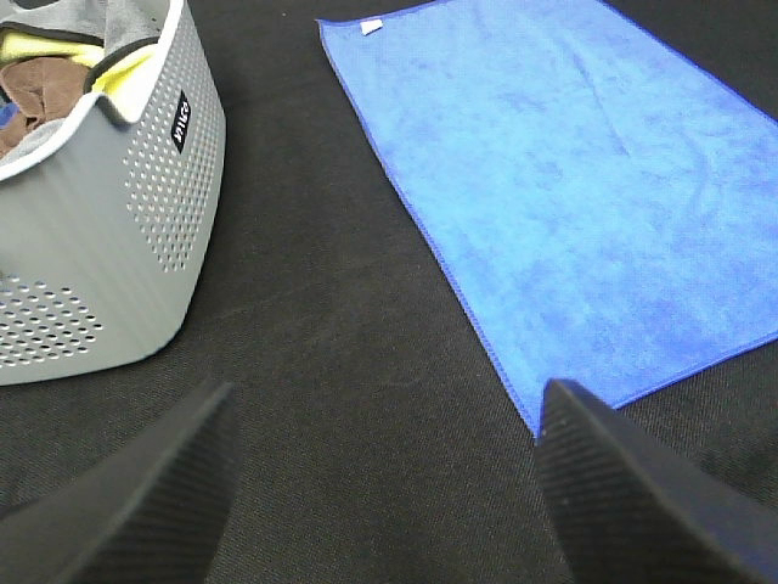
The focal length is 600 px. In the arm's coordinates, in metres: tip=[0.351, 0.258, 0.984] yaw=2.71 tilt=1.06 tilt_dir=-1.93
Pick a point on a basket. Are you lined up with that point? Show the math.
Basket: pixel (110, 231)
Spot straight below the gripper: below the image
Offset right in the image ≈ -0.183 m
Offset up in the image ≈ 0.200 m
Image right, in the arm's axes = (cos(yaw), sin(yaw)) = (cos(2.71), sin(2.71)) = (-0.908, 0.418)
Image up, in the arm's axes = (-sin(yaw), cos(yaw)) = (-0.418, -0.908)
Move = offset right × image right + offset up × image up = -0.183 × (-0.908, 0.418) + 0.200 × (-0.418, -0.908) = (0.083, -0.258) m
Target = tip + move = (0.351, 0.258) + (0.083, -0.258) = (0.434, 0.000) m
Distance to move = √(0.083² + (-0.258)²) = 0.271 m
Lined up (within 0.02 m)? 0.271 ≥ 0.02, so no
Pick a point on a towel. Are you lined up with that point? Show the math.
Towel: pixel (573, 195)
Spot straight below the gripper: below the image
Offset right in the image ≈ 0.136 m
Offset up in the image ≈ 0.322 m
Image right, in the arm's axes = (cos(yaw), sin(yaw)) = (cos(2.71), sin(2.71)) = (-0.908, 0.418)
Image up, in the arm's axes = (-sin(yaw), cos(yaw)) = (-0.418, -0.908)
Move = offset right × image right + offset up × image up = 0.136 × (-0.908, 0.418) + 0.322 × (-0.418, -0.908) = (-0.258, -0.236) m
Target = tip + move = (0.351, 0.258) + (-0.258, -0.236) = (0.093, 0.022) m
Distance to move = √((-0.258)² + (-0.236)²) = 0.350 m
Lined up (within 0.02 m)? 0.350 ≥ 0.02, so no
